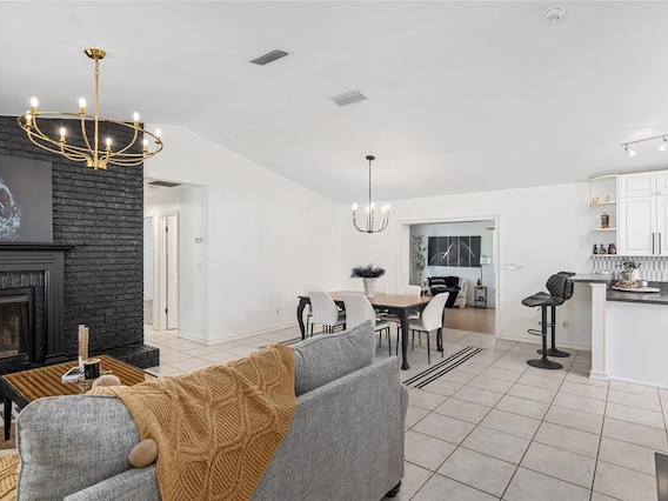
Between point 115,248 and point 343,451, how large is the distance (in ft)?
13.8

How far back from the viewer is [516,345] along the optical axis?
222 inches

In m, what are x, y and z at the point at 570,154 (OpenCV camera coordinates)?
(2.88, -1.17, 4.59)

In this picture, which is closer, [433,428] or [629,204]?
[433,428]

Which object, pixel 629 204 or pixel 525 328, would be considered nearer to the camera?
pixel 629 204

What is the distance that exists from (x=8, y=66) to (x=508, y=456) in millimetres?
4591

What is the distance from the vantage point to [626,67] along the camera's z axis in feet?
9.64

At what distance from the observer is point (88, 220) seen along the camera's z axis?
4608 millimetres

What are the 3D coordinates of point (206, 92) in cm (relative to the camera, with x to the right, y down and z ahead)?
(-129, -161, 401)

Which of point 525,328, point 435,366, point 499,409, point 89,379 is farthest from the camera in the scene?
point 525,328

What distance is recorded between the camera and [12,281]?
390 centimetres

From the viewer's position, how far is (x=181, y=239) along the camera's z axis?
6.47 metres

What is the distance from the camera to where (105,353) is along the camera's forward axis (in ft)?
15.4

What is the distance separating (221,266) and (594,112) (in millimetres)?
5100

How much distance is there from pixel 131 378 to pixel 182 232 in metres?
3.93

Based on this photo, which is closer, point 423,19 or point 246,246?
point 423,19

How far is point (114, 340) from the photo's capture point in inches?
190

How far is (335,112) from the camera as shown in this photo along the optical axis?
4.32 metres

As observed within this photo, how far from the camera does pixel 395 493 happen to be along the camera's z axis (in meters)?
2.17

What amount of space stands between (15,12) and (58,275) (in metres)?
2.66

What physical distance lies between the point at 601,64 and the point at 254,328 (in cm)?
561

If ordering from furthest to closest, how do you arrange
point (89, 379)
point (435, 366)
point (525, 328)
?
point (525, 328) → point (435, 366) → point (89, 379)

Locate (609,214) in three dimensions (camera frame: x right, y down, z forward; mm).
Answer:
(3746, -488, 5099)
